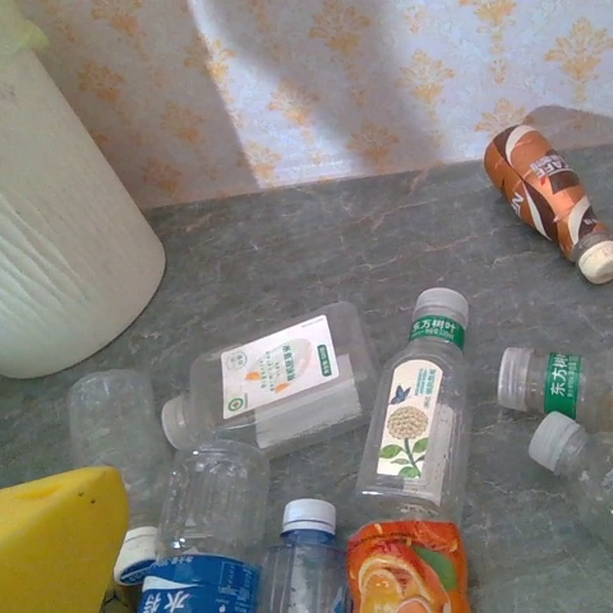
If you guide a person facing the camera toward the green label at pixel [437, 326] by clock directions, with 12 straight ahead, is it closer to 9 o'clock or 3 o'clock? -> 9 o'clock
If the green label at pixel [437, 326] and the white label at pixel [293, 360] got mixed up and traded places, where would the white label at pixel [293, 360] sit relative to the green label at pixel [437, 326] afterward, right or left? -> Right
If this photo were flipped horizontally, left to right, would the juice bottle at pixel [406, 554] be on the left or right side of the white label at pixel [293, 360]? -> Left
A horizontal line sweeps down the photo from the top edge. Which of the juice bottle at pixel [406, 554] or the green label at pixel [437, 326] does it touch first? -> The green label
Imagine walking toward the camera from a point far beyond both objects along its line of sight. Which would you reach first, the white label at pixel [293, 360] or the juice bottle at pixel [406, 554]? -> The white label
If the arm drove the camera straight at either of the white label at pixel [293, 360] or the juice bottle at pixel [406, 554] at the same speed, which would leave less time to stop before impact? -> The juice bottle
